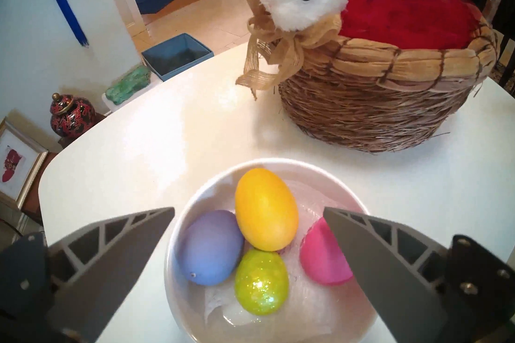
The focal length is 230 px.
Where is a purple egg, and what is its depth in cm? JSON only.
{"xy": [209, 248], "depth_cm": 13.3}
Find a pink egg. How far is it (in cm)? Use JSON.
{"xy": [321, 259], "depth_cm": 13.2}
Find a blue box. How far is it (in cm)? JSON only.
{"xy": [175, 56], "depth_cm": 146.5}
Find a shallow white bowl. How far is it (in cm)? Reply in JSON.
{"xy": [195, 337], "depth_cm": 11.0}
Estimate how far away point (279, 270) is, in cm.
13.2
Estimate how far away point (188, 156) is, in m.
0.252
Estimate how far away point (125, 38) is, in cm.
117.6
